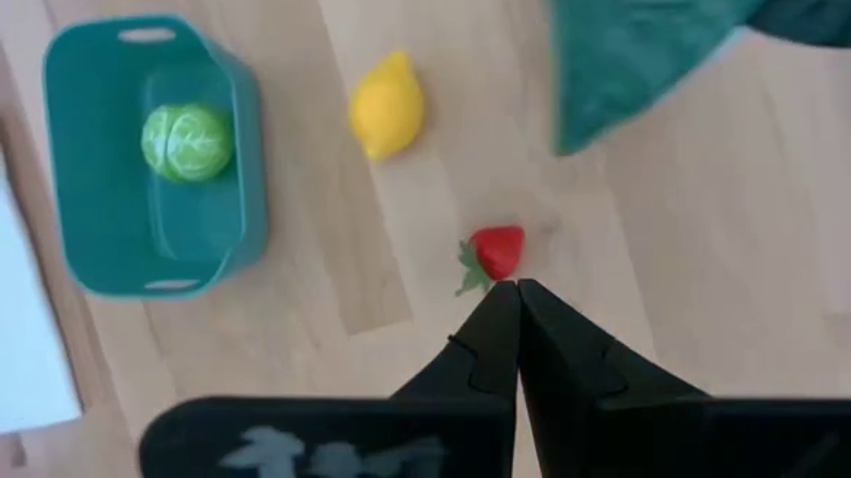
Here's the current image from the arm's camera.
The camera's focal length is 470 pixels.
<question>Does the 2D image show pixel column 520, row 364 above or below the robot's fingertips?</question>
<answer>below</answer>
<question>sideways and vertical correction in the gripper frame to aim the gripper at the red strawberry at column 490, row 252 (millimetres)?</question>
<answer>left: 1; down: 56</answer>
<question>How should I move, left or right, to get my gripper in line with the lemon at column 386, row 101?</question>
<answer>left</answer>
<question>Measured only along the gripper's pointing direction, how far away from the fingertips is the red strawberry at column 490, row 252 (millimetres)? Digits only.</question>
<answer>144</answer>
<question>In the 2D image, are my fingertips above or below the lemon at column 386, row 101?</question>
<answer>below</answer>
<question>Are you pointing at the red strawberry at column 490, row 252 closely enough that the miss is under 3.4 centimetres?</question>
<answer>no</answer>
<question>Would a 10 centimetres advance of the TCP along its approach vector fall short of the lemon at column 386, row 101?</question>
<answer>yes</answer>
